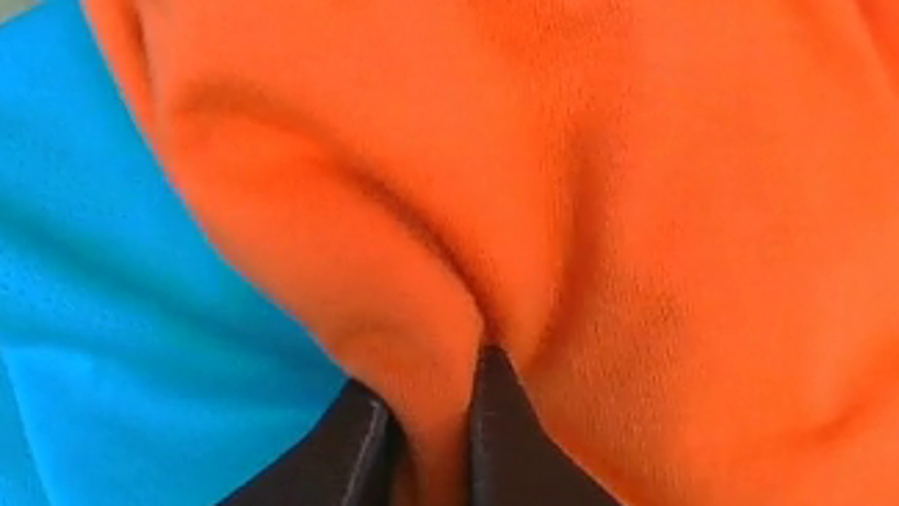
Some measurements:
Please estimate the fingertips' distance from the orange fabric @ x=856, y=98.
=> Approx. 8.5cm.
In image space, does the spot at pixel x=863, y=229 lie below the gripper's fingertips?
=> No.
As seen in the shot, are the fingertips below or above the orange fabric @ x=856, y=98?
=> Below.
